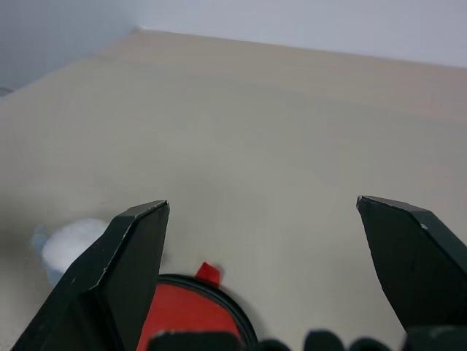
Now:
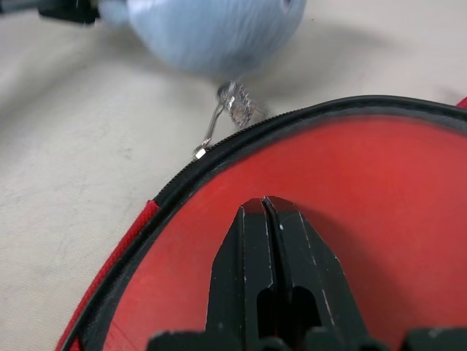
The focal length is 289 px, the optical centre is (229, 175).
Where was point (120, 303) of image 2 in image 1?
out of view
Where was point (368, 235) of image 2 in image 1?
[152, 329]
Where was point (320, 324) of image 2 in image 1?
on the gripper
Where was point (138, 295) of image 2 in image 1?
out of view
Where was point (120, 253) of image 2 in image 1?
out of view
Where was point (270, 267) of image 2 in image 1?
on the gripper
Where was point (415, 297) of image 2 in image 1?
out of view
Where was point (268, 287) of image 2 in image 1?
on the gripper
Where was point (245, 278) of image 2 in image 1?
on the gripper
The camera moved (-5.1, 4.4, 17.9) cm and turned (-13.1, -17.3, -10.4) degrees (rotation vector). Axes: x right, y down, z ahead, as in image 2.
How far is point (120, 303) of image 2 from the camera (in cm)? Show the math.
In image 1: out of view, so can't triangulate
Depth by eye ≈ 9.5 cm
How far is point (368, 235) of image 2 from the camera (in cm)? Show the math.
In image 1: (152, 329)
Lens distortion: small
With the camera's turn undone = (152, 329) rotated by (13.1, 17.3, 10.4) degrees = (226, 241)
Parallax in x = 226 - 368 = -142 px
Pixels from centre = 226 - 229 = -3 px
Depth = (focal length · move right - pixels from centre · move ahead) / parallax = (289 · (-5.1) - (-3) · 17.9) / (-142) = (-1473.9 - (-53.7)) / (-142) = -1420.2 / (-142) = 10.0 cm
